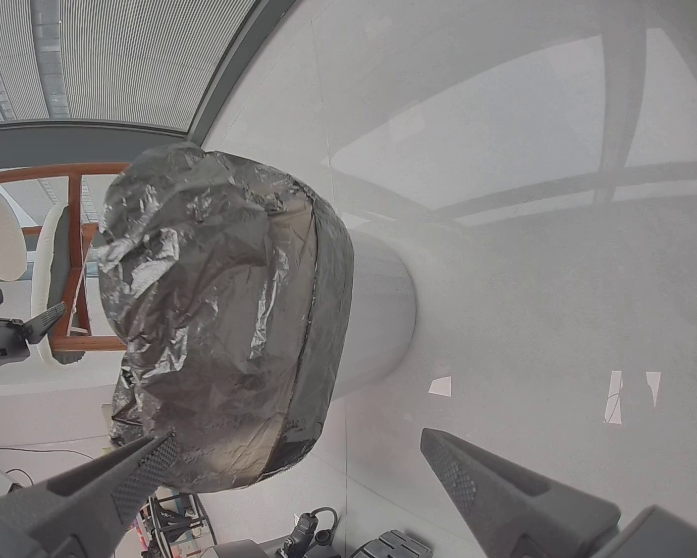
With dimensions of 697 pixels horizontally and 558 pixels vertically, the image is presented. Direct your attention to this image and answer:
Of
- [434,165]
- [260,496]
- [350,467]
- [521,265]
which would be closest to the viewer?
[521,265]

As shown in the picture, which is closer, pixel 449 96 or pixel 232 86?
pixel 449 96

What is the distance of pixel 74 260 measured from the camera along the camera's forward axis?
0.383m

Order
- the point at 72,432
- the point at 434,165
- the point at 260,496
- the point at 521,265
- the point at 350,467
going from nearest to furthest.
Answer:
the point at 521,265
the point at 434,165
the point at 350,467
the point at 260,496
the point at 72,432

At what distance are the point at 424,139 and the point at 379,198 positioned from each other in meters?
0.077

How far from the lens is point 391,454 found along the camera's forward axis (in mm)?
262

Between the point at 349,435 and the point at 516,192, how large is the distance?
33.0 centimetres

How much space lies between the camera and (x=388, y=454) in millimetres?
265

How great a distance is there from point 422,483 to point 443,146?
34.0 cm

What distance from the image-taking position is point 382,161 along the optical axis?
0.277 m

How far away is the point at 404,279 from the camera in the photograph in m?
0.251

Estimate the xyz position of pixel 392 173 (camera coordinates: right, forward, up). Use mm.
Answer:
(48, 268, 111)

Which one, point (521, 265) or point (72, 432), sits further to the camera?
point (72, 432)

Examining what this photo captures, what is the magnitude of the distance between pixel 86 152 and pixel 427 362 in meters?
1.204

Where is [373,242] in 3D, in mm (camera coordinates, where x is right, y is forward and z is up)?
(27, 286, 40)

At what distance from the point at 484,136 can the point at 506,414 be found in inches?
9.11

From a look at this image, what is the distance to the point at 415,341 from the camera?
0.832ft

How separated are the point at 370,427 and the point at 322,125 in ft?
1.333

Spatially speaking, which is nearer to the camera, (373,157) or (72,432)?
(373,157)

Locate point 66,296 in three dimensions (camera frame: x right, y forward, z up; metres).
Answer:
(-0.568, 0.328, -0.019)

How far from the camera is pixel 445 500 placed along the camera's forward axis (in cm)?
21.2

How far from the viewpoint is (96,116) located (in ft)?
1.855

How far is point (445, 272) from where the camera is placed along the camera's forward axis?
0.768 feet
